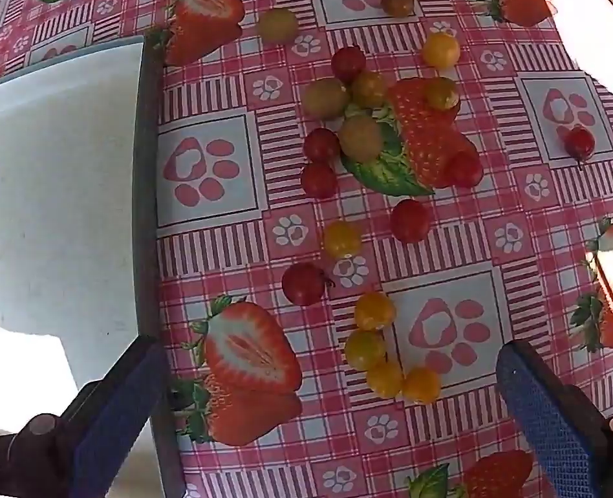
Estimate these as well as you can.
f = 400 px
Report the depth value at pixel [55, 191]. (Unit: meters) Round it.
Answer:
0.22m, roughly.
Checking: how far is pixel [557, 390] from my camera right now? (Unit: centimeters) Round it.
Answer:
Roughly 7cm.
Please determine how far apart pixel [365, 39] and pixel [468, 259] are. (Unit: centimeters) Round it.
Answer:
15cm or so.
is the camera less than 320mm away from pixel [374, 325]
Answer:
Yes
